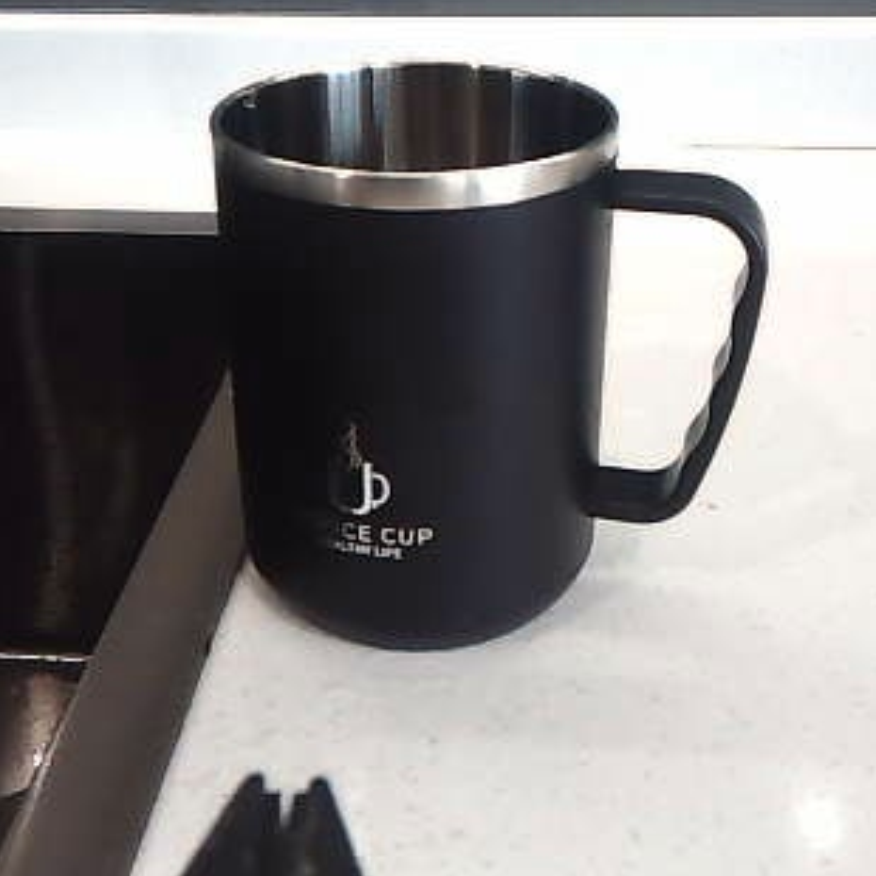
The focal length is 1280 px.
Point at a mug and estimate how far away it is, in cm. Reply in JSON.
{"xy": [416, 210], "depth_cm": 22.7}
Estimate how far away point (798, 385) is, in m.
0.39
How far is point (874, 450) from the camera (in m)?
0.35
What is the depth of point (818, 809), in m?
0.24
